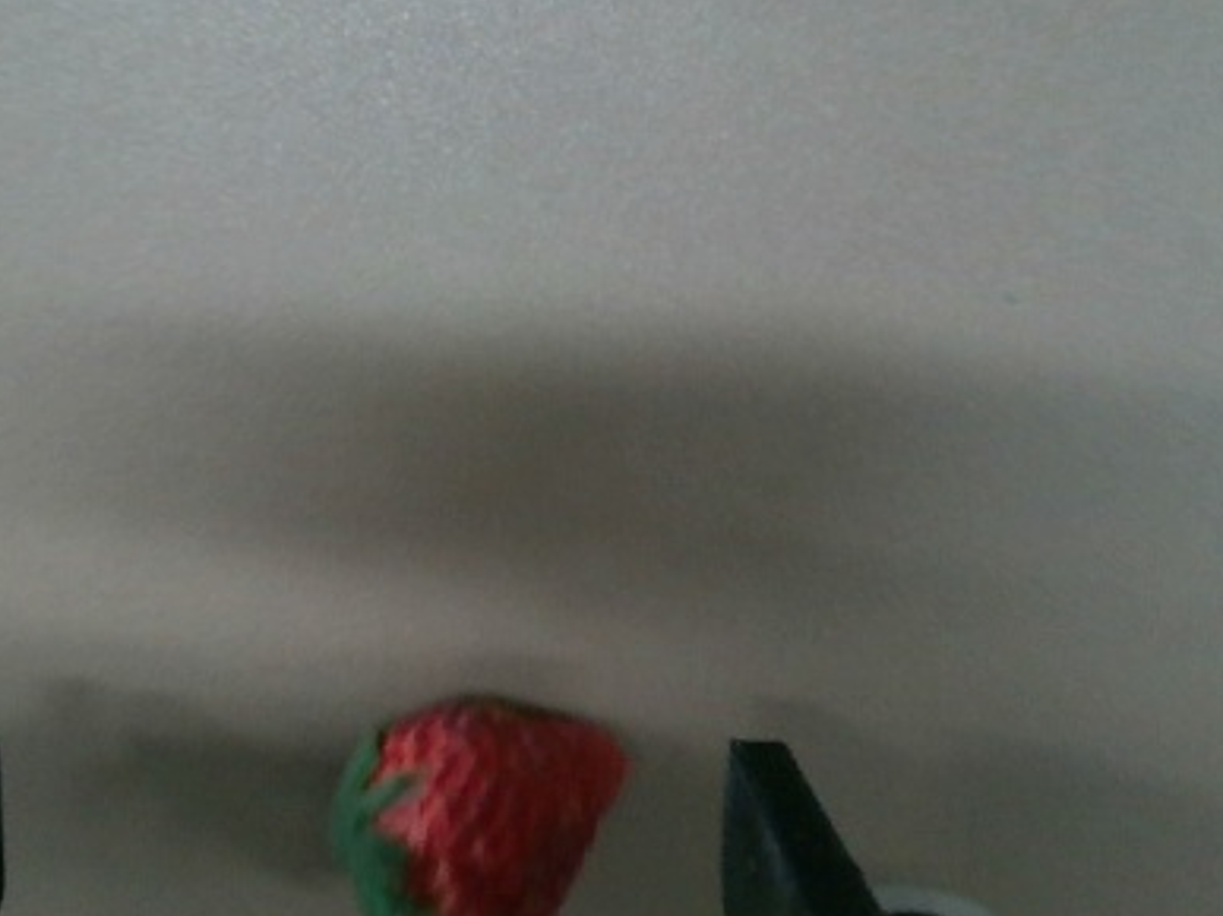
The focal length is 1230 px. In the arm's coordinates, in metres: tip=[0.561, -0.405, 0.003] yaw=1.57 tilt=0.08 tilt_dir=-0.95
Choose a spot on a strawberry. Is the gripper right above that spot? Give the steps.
Strawberry: at (472, 803)
Spot straight below the gripper: (365, 767)
Offset right in the image ≈ 0.015 m
Offset up in the image ≈ 0.001 m
Image right, in the arm's axes = (cos(yaw), sin(yaw)) = (cos(1.57), sin(1.57)) = (0.001, 1.000)
Image up, in the arm's axes = (-sin(yaw), cos(yaw)) = (-1.000, 0.001)
Move = offset right * image right + offset up * image up = 0.015 * (0.001, 1.000) + 0.001 * (-1.000, 0.001) = (-0.001, 0.015) m
Goal = tip + move = (0.561, -0.405) + (-0.001, 0.015) = (0.560, -0.390) m
Distance to move = sqrt((-0.001)^2 + 0.015^2) = 0.015 m
Lined up (within 0.02 m)? 0.015 < 0.02, so yes
